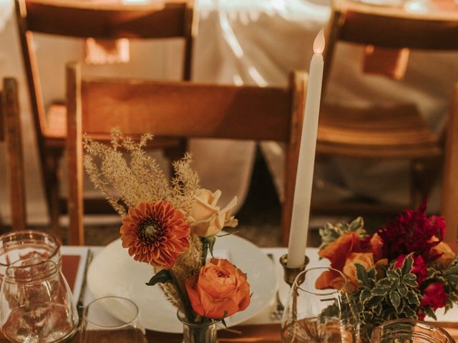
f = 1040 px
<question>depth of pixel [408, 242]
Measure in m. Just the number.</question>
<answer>1.28</answer>
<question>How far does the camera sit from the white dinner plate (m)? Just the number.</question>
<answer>1.42</answer>
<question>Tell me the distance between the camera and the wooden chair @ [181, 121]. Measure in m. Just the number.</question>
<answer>1.77</answer>
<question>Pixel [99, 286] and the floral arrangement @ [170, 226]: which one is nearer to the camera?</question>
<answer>floral arrangement @ [170, 226]</answer>
